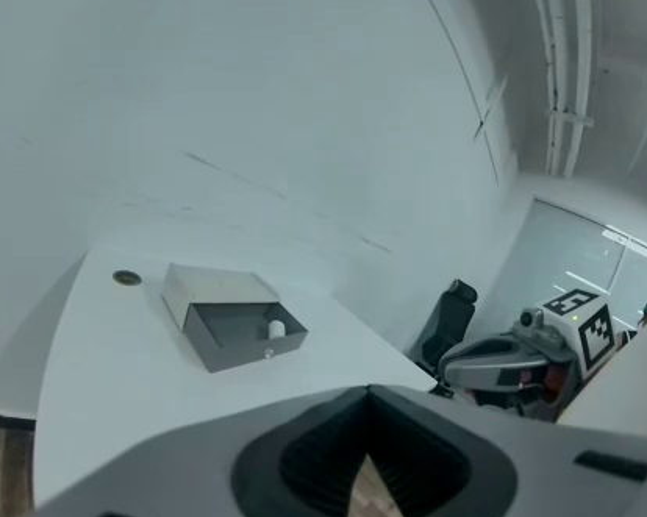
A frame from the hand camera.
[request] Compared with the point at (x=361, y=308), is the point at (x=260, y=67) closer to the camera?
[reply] yes
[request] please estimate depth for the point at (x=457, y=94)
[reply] That's 95.8 cm.
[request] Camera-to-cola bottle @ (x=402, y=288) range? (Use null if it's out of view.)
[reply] null
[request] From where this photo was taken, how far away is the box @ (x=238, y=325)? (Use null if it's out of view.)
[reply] Roughly 51.6 cm.
